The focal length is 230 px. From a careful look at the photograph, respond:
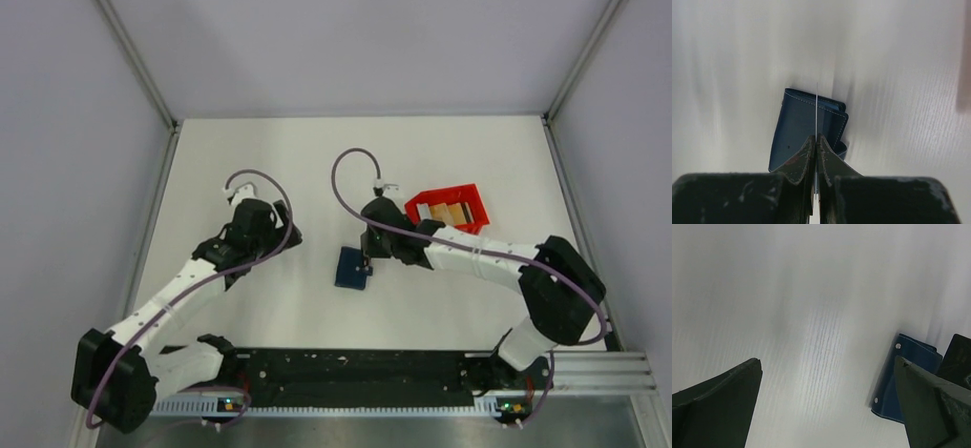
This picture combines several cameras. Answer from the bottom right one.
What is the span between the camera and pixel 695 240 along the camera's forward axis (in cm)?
20.0

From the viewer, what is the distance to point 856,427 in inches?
11.32

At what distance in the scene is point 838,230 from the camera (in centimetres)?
24.2

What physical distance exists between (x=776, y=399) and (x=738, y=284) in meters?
0.12

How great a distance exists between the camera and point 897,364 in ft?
0.46

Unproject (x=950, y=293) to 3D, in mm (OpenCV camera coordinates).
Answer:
(178, -58, 308)

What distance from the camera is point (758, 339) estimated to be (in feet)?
0.76

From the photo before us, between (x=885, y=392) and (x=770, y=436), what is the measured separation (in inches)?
5.55

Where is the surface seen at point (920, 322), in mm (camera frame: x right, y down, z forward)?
(130, -17, 297)

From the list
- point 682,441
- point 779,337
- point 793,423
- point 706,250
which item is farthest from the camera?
point 793,423

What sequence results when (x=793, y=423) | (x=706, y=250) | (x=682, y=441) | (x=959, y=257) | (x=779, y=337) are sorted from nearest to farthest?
(x=682, y=441) < (x=706, y=250) < (x=779, y=337) < (x=793, y=423) < (x=959, y=257)

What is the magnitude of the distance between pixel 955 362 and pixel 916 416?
0.18m

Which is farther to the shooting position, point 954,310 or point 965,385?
point 954,310

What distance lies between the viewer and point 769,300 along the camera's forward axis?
9.01 inches

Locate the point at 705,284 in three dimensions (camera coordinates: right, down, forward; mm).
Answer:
(-106, -47, 208)

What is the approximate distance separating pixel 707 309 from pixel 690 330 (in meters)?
0.03

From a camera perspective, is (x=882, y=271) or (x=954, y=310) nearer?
(x=882, y=271)

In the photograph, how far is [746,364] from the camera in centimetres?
12.7

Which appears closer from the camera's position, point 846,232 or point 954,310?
point 846,232

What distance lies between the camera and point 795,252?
0.23 m

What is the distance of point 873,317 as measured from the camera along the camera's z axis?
0.27 m

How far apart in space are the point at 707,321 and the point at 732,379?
130mm

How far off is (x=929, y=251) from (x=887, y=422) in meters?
0.23
